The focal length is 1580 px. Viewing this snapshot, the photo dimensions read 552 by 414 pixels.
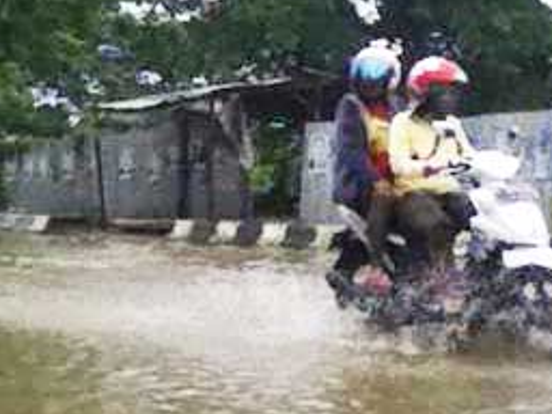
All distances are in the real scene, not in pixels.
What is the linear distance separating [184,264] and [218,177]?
43.5 ft

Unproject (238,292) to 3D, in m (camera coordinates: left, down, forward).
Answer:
(0.32, 0.73, 13.61)

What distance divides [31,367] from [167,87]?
1148 inches

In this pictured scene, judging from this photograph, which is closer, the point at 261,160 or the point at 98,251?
the point at 98,251

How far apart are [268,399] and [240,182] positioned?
23.5 m

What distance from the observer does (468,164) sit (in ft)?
29.8

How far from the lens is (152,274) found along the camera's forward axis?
15.9 meters

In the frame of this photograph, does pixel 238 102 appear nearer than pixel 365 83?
No

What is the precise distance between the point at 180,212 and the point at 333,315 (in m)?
20.9

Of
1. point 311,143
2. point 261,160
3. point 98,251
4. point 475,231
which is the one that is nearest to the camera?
point 475,231

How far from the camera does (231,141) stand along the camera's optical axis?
29.5 meters

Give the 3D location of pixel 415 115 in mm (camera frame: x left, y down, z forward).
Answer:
(-805, -532, 9318)

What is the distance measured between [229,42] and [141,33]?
234 cm

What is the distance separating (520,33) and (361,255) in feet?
83.4

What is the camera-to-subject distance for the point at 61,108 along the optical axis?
34625 mm

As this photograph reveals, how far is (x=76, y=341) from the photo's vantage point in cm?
930

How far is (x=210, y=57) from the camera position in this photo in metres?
35.0

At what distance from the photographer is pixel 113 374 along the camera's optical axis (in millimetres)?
7886

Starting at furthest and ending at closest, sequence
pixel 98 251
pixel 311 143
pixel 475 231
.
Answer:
pixel 311 143
pixel 98 251
pixel 475 231

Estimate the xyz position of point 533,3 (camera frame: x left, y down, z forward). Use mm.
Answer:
(-5656, -4492, 35606)

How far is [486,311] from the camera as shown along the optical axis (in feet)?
29.4

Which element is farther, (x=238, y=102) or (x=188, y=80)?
(x=188, y=80)

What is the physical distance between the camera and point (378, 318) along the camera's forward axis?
31.4 ft
